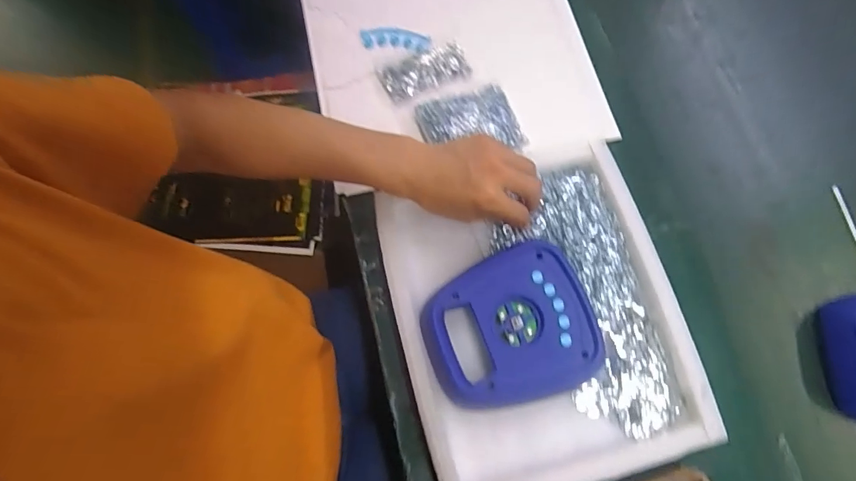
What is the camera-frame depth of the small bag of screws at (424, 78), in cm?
61.0
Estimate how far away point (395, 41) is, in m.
0.63
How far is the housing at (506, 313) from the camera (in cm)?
47.0
